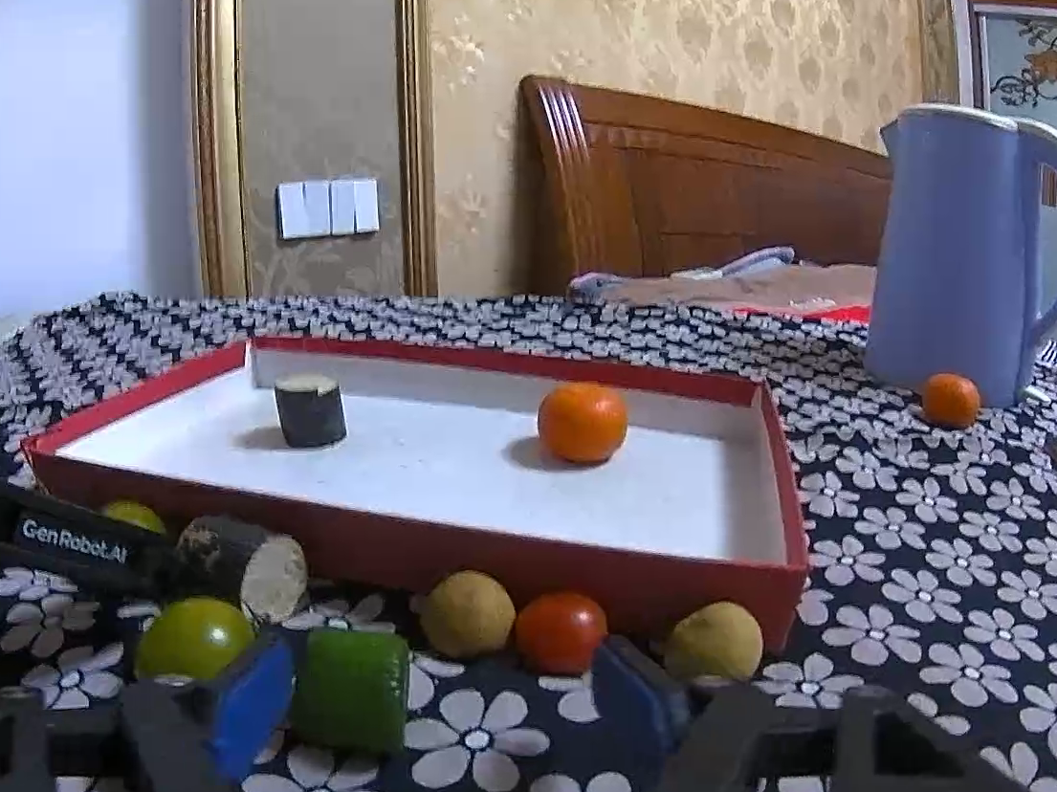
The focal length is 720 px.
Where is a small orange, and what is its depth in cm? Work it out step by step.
Position in the image: (584, 422)
Opposite edges: (538, 423), (627, 423)
Apparent size = 627 - 538 = 89 px
Physical size ≈ 4.2 cm
Depth = focal length · physical size / apparent size = 720 · 4.2 / 89 = 34.0 cm
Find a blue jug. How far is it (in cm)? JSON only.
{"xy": [957, 283], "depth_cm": 42.4}
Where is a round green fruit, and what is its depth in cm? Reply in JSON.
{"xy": [197, 637], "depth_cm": 17.3}
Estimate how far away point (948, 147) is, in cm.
39.8
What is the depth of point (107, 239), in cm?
105.2
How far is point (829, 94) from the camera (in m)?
1.74
